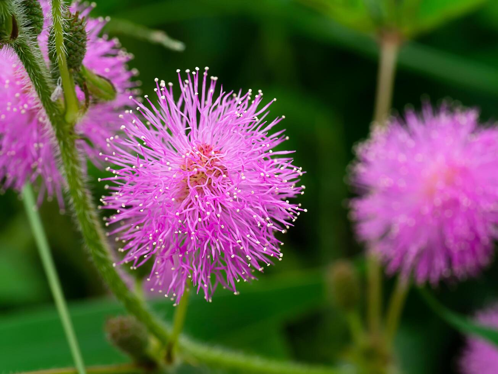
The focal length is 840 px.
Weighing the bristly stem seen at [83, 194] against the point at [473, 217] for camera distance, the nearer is the bristly stem seen at [83, 194].
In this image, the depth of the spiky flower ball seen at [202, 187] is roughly 7 centimeters.
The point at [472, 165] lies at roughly 10 centimeters from the camera.
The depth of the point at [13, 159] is 8 centimeters.
